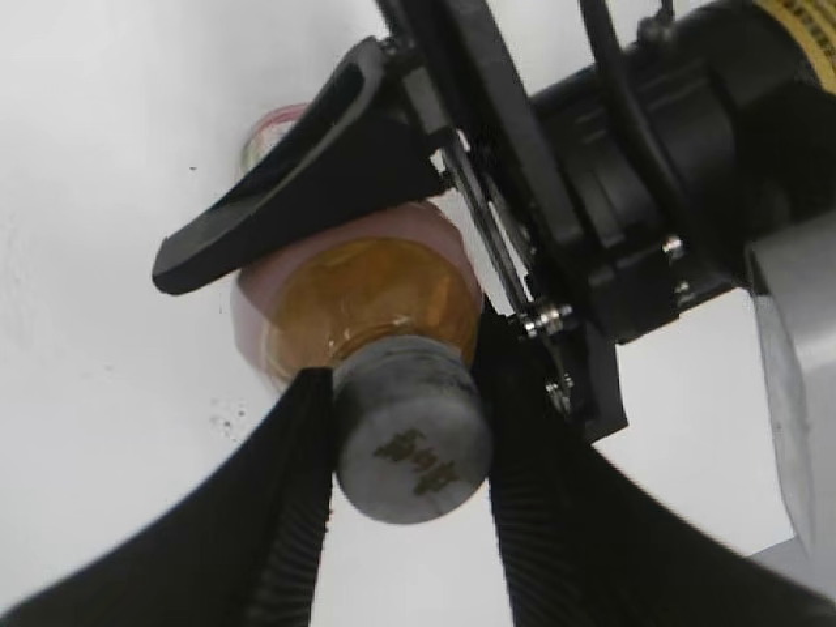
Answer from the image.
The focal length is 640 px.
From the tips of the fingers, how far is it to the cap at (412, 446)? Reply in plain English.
Looks like 1.6 cm.
